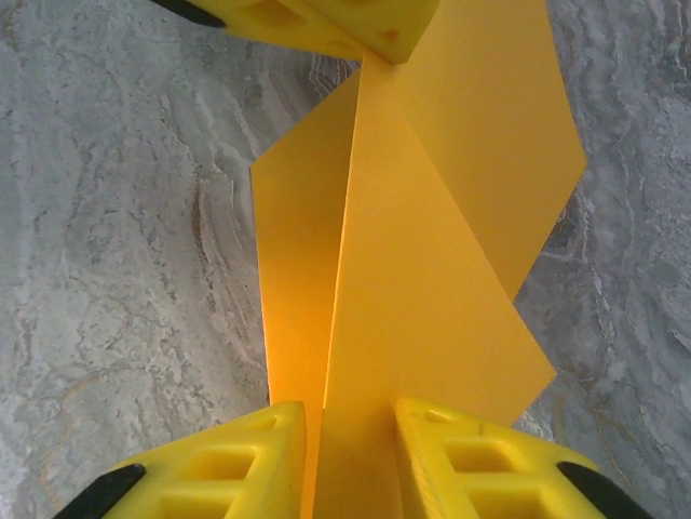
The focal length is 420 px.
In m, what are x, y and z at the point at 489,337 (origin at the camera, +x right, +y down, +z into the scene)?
(0.035, 0.019, 0.103)

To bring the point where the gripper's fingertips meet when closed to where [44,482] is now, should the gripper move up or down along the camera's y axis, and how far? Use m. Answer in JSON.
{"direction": "down", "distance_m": 0.018}

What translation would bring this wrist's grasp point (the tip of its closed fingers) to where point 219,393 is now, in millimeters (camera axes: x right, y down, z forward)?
(-36, 1, 22)

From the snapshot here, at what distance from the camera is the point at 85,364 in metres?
0.110

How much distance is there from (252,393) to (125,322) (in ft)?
0.131

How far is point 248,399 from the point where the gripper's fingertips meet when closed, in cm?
3.7

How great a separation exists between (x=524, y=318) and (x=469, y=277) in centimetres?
6.0

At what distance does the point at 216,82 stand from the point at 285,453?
0.130 m

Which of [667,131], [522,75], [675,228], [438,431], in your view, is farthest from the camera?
[667,131]

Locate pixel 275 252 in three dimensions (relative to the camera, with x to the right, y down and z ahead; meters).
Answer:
(-0.022, -0.002, 0.131)

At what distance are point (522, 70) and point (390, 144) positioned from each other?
0.237ft

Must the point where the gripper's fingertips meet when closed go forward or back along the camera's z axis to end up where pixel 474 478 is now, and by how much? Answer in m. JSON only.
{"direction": "back", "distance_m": 0.033}

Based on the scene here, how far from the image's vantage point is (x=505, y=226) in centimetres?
12.9

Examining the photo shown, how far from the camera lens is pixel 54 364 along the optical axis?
0.108 metres

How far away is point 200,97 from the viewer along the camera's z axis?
0.479 ft

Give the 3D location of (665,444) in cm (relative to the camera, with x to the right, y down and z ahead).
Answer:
(10.8, 6.3, 14.2)

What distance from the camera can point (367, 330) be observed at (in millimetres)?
87

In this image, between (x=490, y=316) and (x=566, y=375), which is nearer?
(x=490, y=316)

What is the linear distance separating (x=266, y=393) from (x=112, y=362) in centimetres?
4.2

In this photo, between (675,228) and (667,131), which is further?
(667,131)

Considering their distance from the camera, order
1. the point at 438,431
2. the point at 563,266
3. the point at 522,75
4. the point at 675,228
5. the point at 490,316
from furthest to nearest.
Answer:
1. the point at 675,228
2. the point at 563,266
3. the point at 522,75
4. the point at 490,316
5. the point at 438,431

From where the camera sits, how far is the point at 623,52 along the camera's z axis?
213mm

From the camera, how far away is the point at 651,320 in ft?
0.520

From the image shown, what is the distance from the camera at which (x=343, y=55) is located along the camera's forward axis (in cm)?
8.6

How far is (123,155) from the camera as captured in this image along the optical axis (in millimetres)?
132

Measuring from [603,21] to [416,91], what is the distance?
0.631ft

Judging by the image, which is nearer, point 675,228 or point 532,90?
point 532,90
